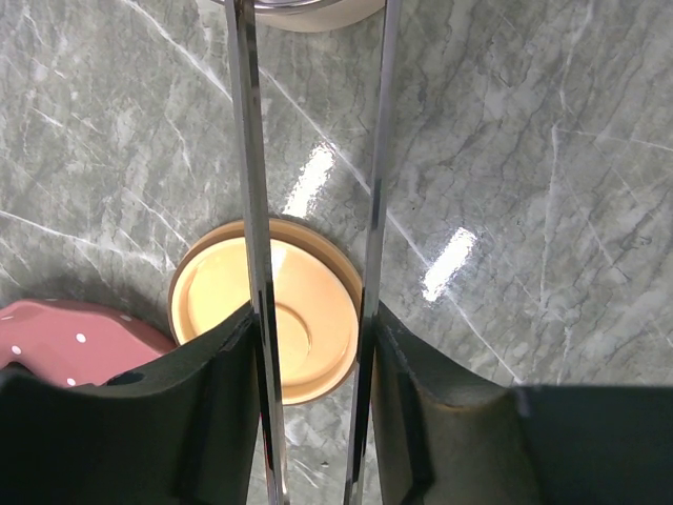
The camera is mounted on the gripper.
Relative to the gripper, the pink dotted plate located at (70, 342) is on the left.
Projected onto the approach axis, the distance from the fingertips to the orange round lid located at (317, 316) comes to 4 cm.
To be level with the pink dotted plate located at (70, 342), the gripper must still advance 4 cm.
